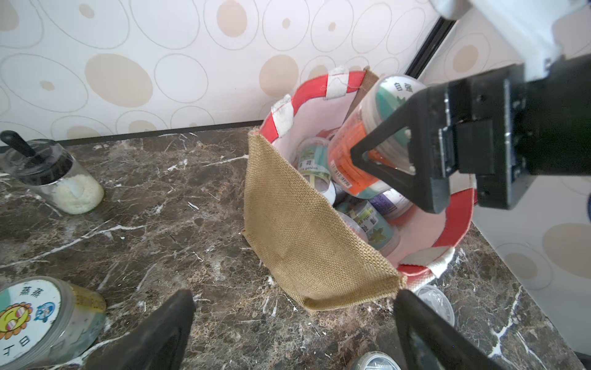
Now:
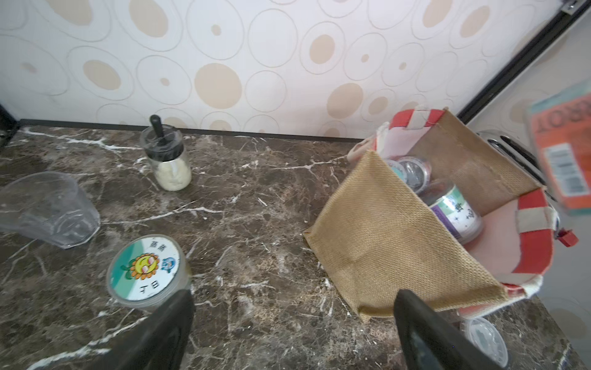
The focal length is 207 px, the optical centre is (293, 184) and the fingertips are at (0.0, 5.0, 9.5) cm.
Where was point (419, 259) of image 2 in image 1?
[331, 250]
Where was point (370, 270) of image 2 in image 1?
[295, 266]
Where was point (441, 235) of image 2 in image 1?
[337, 224]
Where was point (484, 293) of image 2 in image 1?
[386, 284]
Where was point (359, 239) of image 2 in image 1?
[279, 235]
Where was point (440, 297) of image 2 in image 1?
[357, 288]
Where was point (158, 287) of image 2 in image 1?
[29, 344]
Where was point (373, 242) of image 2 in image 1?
[291, 236]
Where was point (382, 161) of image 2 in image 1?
[270, 145]
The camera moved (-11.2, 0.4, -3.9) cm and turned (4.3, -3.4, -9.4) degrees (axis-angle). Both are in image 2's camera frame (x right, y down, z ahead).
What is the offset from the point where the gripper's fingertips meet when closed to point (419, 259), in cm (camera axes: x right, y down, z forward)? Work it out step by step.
Match in image 1: (331, 250)
Lens distortion: small
With the camera's turn undone = (331, 250) rotated by (-4.3, 3.4, 9.4) degrees = (332, 275)
Parallax in x = 332 - 419 = -87 px
Pixels from centre = 332 - 293 = 39 px
Depth = (focal length × move right - pixels from centre × move ahead) / parallax = (207 × (-11.2) - 39 × (-3.9)) / (-87) = (-2318.4 - (-152.1)) / (-87) = -2166.3 / (-87) = 24.9 cm
Right of the camera ≈ 15.2 cm
Down from the camera ≈ 8.4 cm
Offset = (right, down, depth) - fingertips = (15.2, 8.4, 24.9) - (0.0, 5.0, 9.5) = (15.2, 3.4, 15.4) cm
Between the fingers? no
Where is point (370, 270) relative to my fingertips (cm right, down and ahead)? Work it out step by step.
Match in image 1: (295, 266)
Lens distortion: small
With the camera's turn undone = (295, 266) rotated by (-4.3, 3.4, 9.4) degrees = (292, 285)
Parallax in x = 292 - 370 = -78 px
Pixels from centre = 292 - 293 = -1 px
Depth = (focal length × move right - pixels from centre × move ahead) / parallax = (207 × (-11.2) - (-1) × (-3.9)) / (-78) = (-2318.4 - 3.9) / (-78) = -2322.3 / (-78) = 29.8 cm
Right of the camera ≈ 11.1 cm
Down from the camera ≈ 11.5 cm
Offset = (right, down, depth) - fingertips = (11.1, 11.5, 29.8) - (0.0, 5.0, 9.5) = (11.1, 6.5, 20.3) cm
Between the fingers? no
